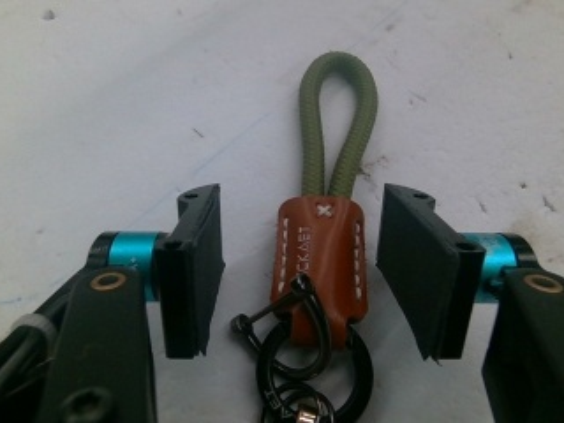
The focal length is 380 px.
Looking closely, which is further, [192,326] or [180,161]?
[180,161]

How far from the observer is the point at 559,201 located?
0.121 meters

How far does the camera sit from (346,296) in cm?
9.3

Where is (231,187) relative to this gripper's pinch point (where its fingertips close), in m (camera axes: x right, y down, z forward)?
(-0.022, -0.015, 0.009)

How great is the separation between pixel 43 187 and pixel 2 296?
36 millimetres

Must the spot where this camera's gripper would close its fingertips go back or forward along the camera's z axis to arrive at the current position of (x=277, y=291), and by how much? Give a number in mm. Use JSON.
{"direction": "back", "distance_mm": 18}

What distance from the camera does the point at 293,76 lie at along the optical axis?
0.147 m

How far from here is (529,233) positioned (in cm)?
11.6

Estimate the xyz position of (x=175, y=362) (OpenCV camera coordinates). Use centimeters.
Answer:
(-2.7, 3.9, 9.7)

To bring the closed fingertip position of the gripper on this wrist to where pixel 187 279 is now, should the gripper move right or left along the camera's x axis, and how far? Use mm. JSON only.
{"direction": "left", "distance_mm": 23}

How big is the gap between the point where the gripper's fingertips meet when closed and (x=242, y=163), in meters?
0.033

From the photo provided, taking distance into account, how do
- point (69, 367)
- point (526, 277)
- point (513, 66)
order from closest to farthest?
point (69, 367)
point (526, 277)
point (513, 66)

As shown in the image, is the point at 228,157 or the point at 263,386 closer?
the point at 263,386

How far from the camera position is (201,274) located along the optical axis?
2.99 inches

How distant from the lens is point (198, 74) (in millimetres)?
148

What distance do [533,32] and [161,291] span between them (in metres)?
0.179

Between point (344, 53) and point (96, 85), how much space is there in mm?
95

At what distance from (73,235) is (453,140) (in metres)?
0.128

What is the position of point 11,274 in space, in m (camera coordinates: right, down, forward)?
(-0.079, 0.018, 0.108)

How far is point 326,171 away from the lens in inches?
4.95

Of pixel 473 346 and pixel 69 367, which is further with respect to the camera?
pixel 473 346

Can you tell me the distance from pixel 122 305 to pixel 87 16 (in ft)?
0.523

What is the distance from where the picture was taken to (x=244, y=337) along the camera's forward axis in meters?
0.099

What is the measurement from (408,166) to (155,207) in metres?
0.082

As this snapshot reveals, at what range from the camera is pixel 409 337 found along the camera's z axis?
0.101m

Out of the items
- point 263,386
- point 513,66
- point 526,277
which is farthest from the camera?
point 513,66

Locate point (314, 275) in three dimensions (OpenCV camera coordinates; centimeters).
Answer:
(0.8, 1.6, 9.4)
